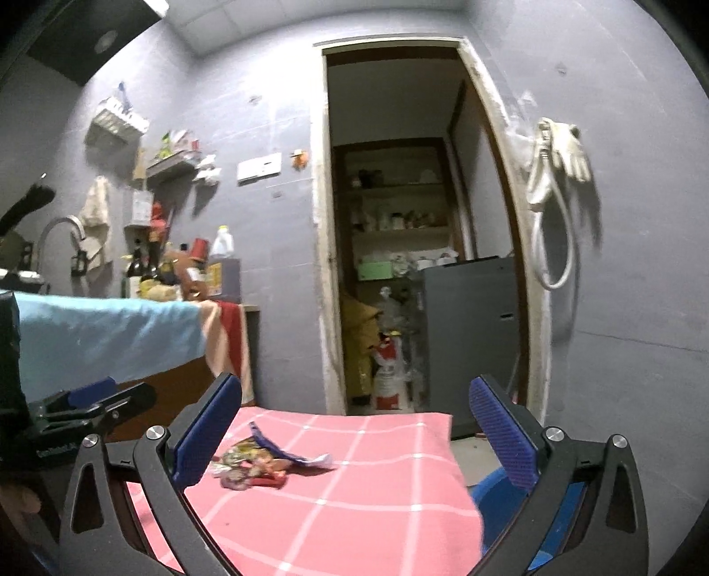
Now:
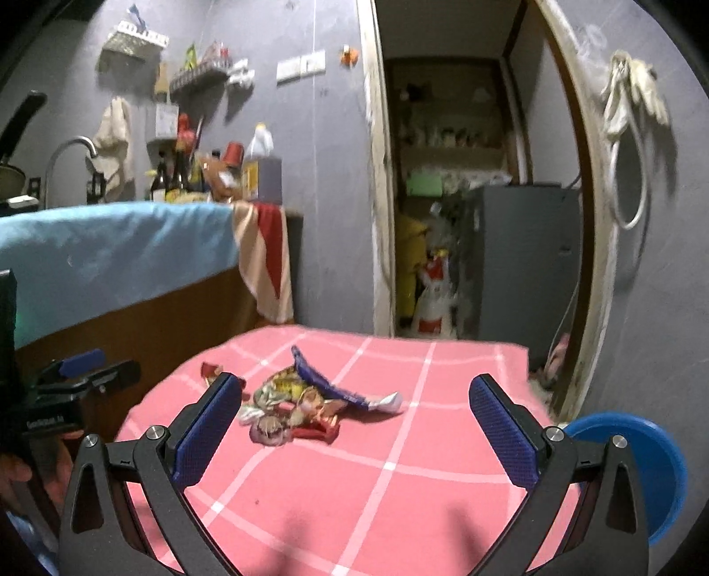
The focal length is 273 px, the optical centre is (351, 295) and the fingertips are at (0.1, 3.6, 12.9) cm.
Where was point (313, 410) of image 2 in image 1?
[265, 464]
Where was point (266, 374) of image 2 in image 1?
[231, 443]
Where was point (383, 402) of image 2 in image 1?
[317, 460]
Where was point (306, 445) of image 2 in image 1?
[261, 490]
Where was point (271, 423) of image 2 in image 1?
[237, 474]
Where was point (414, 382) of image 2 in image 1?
[347, 447]
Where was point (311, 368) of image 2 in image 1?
[265, 438]
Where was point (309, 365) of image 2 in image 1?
[263, 436]
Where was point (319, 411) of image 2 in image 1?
[269, 465]
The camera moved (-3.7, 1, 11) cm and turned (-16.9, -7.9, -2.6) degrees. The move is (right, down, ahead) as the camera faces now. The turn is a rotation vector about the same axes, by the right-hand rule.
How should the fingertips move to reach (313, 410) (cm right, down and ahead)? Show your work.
Same point in image 1: (265, 464)
Lens distortion: too large to triangulate
Depth: about 22.5 cm
Right of the camera: about -3.4 cm
Down from the camera: about 10.2 cm
Offset = (right, down, depth) - fingertips = (-3.4, 10.2, 22.5) - (0.1, 3.6, 12.9) = (-3.5, 6.6, 9.6) cm
If I closed now, would that point be between the fingertips? no
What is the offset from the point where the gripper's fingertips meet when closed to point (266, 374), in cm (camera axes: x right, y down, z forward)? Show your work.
Same point in image 1: (231, 443)
Lens distortion: too large to triangulate
Depth: about 34.5 cm
Right of the camera: about -11.5 cm
Down from the camera: about 10.6 cm
Offset = (right, down, depth) - fingertips = (-11.5, 10.6, 34.5) - (0.1, 3.6, 12.9) = (-11.6, 7.0, 21.6) cm
If I closed now, would that point be between the fingertips? no
